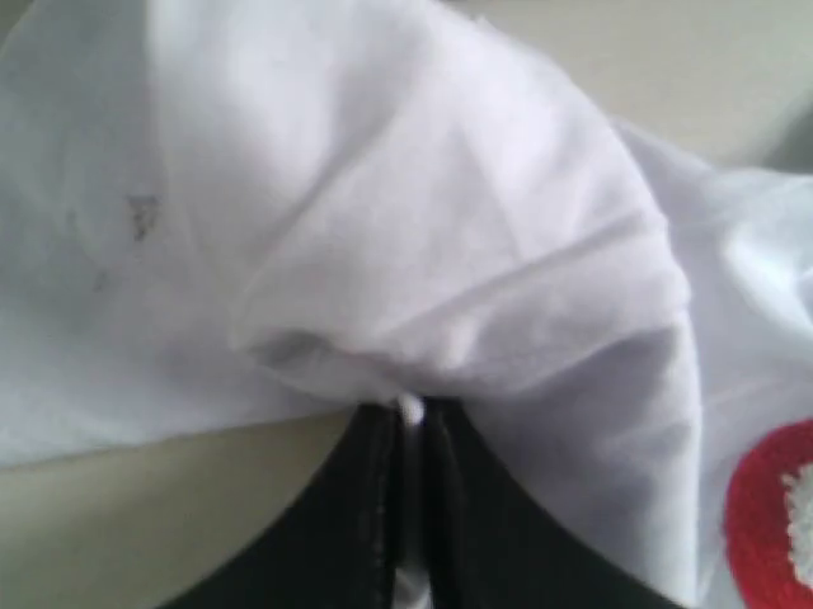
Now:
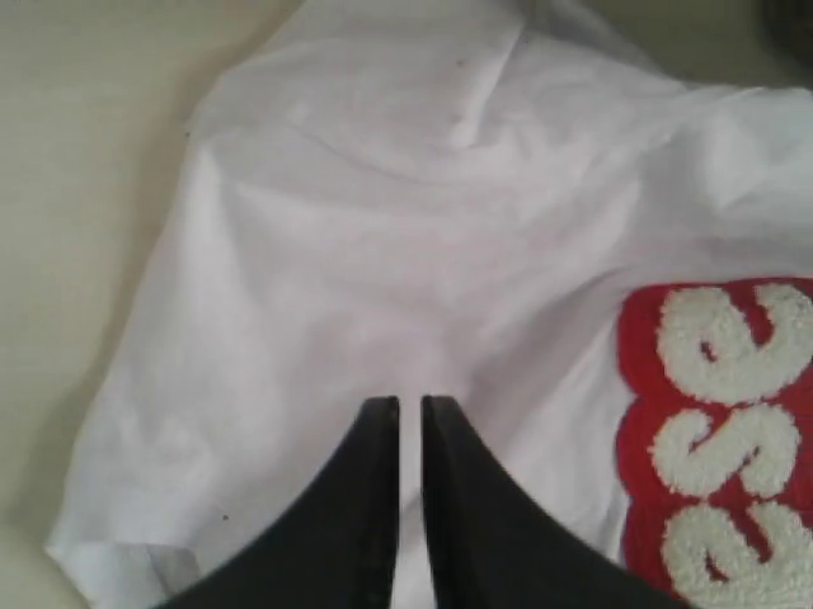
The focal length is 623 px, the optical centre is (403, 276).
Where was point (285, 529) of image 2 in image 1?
on the gripper
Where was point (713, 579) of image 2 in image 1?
out of view
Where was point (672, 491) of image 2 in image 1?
out of view
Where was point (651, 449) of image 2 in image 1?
out of view
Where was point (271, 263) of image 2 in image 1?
out of view
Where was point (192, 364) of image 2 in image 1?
out of view
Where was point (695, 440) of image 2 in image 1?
out of view
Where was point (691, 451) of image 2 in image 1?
out of view
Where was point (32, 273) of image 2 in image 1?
out of view
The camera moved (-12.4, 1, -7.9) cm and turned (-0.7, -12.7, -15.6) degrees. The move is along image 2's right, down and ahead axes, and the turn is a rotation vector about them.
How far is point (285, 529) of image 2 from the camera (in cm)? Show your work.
Match in image 1: it moves with the camera, so can't triangulate
Depth ≈ 7.3 cm
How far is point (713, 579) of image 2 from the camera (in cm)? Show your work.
Match in image 1: out of view, so can't triangulate
Depth ≈ 20.1 cm
